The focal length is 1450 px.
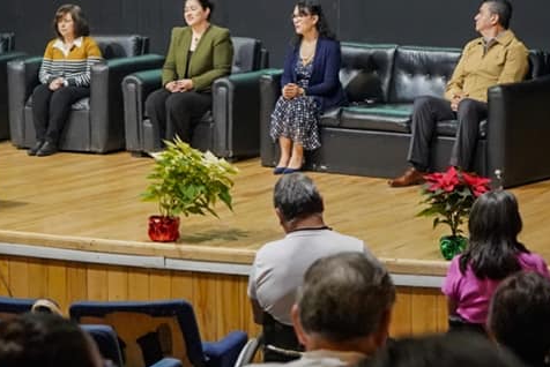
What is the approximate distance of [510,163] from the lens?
24.3 feet

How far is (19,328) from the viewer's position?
76.1 inches

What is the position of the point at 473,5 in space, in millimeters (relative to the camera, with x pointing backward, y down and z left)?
(-9853, -1225, -1360)

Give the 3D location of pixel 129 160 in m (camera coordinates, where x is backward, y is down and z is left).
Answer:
(-8.77, -0.14, 0.88)

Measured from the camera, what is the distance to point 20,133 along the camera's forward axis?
9293mm

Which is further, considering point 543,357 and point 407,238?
point 407,238

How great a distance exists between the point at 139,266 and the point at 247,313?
1.81 ft

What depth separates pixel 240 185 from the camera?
25.7 ft

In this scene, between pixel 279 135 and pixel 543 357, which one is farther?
pixel 279 135

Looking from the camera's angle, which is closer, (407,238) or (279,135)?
(407,238)

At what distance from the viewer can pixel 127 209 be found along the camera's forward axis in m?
7.07

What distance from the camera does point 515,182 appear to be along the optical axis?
751 centimetres

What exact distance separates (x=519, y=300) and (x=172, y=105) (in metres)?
5.50

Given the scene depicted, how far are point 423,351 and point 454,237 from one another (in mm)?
4541

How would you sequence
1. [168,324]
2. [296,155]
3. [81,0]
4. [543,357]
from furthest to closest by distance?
1. [81,0]
2. [296,155]
3. [168,324]
4. [543,357]

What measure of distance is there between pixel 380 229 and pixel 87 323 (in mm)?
2475

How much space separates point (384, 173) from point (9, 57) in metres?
2.93

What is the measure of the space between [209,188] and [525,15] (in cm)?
424

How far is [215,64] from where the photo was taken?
869 centimetres

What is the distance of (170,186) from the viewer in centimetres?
612

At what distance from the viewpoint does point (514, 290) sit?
324 cm

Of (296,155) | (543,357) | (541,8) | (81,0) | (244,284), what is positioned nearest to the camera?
(543,357)

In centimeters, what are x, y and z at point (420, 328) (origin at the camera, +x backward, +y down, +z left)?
(-568, 57, -57)
